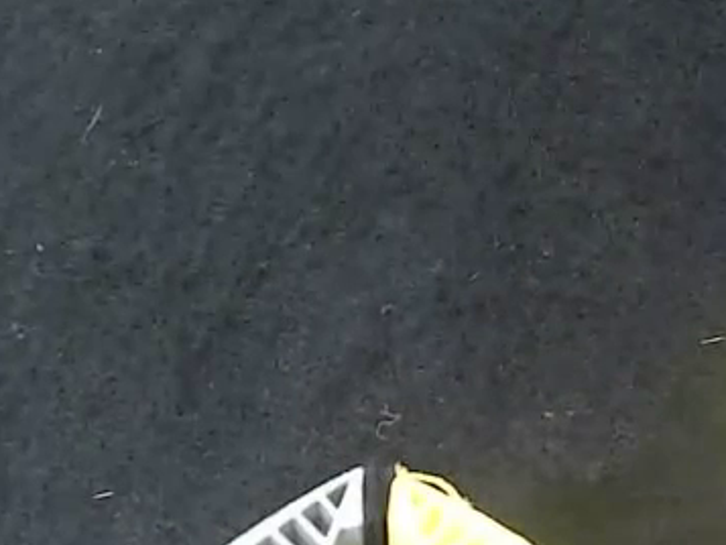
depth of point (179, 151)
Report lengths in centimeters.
The camera is 19 centimeters from point (179, 151).
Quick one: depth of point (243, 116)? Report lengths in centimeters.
19 centimeters from the camera.
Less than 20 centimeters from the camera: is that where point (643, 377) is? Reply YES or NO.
YES.
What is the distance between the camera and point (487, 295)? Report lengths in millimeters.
About 169 millimeters.
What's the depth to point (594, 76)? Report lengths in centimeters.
19 centimeters or so.
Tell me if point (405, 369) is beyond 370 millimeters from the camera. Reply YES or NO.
NO.
